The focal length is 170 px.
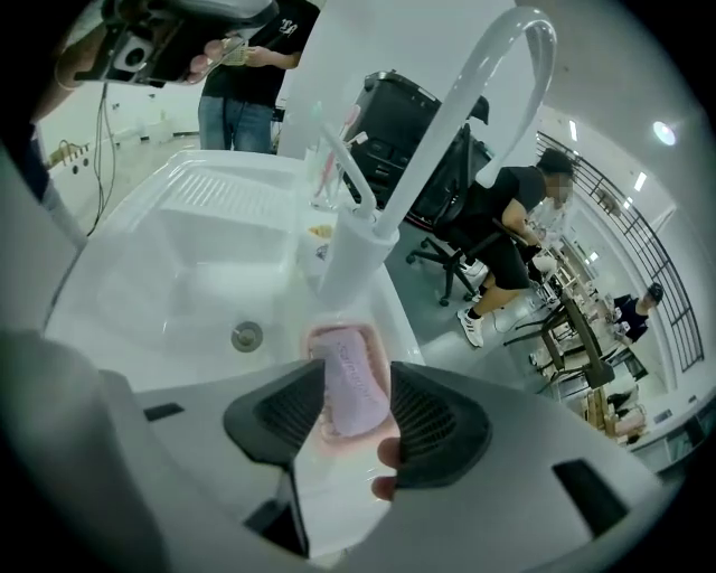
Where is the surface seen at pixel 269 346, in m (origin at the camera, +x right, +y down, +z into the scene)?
(-0.165, 0.122, 0.287)

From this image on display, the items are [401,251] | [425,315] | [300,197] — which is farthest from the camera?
[401,251]

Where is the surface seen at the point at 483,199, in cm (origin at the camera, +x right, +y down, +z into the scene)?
(67.3, -43.3, 71.6)

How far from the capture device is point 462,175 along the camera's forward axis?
0.799m

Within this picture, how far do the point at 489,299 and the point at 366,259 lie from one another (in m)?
1.048

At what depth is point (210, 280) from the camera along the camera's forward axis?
0.964 ft

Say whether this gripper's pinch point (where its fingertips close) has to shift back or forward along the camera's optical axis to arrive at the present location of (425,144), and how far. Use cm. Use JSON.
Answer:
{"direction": "back", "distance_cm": 3.0}

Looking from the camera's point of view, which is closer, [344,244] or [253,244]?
[344,244]

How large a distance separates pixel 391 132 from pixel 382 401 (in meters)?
1.309

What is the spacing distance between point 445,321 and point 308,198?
1.059 metres

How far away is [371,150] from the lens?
0.948 meters

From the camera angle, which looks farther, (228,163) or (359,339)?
(228,163)

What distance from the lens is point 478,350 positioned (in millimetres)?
964

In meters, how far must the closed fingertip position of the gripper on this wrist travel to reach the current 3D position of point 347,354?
0.053

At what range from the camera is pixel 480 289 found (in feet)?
3.986

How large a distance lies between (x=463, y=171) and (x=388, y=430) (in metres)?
1.184

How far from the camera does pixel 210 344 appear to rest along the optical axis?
0.787 feet

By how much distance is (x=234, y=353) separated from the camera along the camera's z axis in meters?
0.253

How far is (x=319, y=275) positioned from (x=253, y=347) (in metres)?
0.198

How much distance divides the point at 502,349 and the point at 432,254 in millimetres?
996

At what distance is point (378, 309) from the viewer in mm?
207

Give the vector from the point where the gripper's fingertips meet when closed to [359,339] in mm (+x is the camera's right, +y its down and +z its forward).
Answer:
(10, 8, 65)

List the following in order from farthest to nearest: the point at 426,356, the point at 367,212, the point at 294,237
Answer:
the point at 426,356 → the point at 294,237 → the point at 367,212

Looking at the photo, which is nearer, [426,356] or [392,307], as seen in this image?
[392,307]

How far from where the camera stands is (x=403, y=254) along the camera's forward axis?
126.4 cm

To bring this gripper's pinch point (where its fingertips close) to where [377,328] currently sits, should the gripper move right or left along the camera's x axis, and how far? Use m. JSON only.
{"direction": "right", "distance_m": 0.031}

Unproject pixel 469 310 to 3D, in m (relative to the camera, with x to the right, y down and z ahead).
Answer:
(0.762, 0.196, 1.010)
